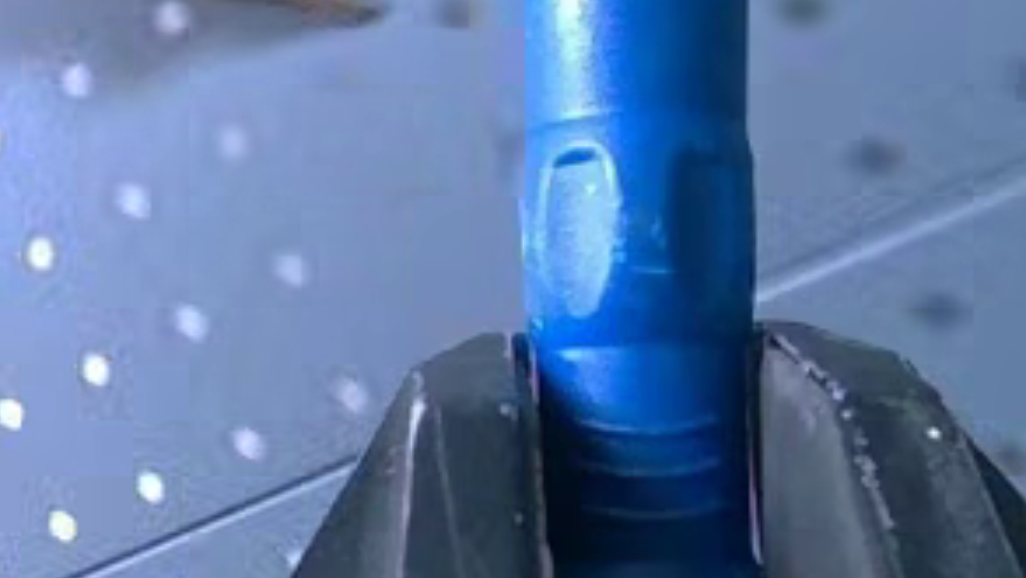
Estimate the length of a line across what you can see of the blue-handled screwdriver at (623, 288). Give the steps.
True size ≈ 1.6 cm
Endpoints: (528, 289), (752, 288)
Size in the image = √((752 - 528)² + (289 - 288)²) = 224 px
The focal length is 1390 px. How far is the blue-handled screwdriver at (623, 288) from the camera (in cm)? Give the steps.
Distance from the camera = focal length · true size / size in the image = 1390 · 1.6 / 224 = 9.9 cm
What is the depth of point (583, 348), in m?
0.096
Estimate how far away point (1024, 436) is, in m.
0.197
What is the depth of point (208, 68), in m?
0.238
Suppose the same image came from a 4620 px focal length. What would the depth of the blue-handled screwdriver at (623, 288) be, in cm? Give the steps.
Distance from the camera = focal length · true size / size in the image = 4620 · 1.6 / 224 = 33.0 cm
